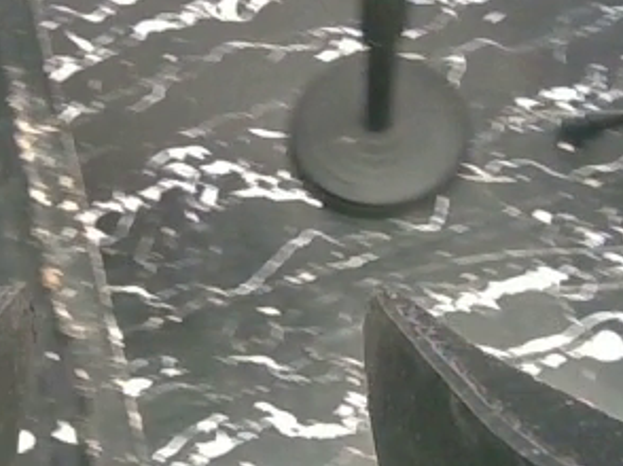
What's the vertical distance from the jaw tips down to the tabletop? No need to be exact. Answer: 318 millimetres.
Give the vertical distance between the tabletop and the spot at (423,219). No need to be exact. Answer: 0 millimetres.
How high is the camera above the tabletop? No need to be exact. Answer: 458 millimetres.
